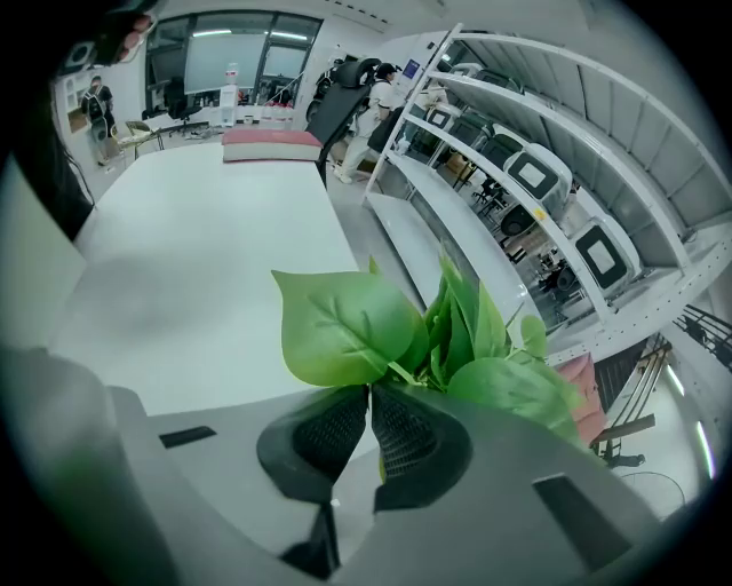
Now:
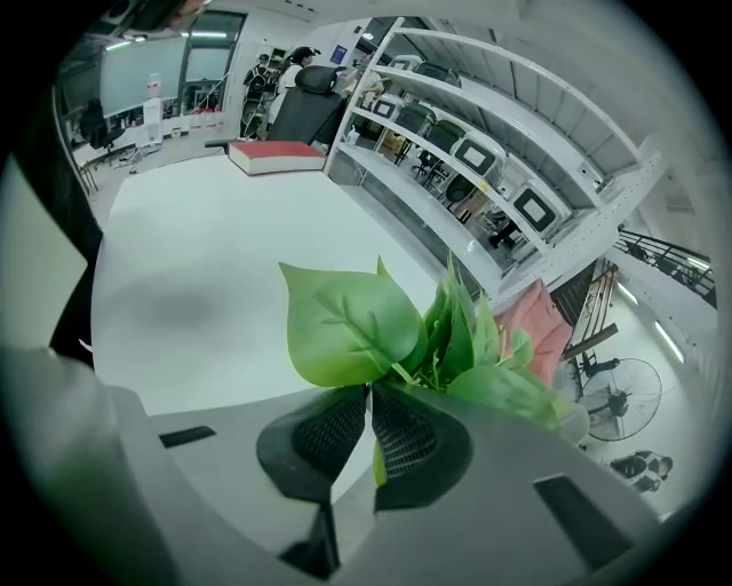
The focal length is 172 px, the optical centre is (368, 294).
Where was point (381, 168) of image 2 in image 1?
[428, 184]
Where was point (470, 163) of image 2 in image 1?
[526, 182]
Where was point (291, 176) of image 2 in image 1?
[268, 165]
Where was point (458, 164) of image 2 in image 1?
[511, 183]
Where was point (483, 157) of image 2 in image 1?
[542, 176]
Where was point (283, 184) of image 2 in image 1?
[250, 173]
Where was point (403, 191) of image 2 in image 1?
[447, 213]
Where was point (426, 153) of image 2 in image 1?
[489, 181]
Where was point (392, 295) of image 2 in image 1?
moved
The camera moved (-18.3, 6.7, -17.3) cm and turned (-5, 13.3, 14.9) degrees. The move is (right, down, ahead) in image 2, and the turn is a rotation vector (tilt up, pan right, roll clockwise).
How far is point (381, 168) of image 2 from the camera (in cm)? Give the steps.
In image 1: (428, 184)
Lens distortion: too large to triangulate
Depth by eye ≈ 136.3 cm
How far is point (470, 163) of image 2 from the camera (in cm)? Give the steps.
In image 1: (526, 182)
Lens distortion: too large to triangulate
Depth by eye ≈ 79.2 cm
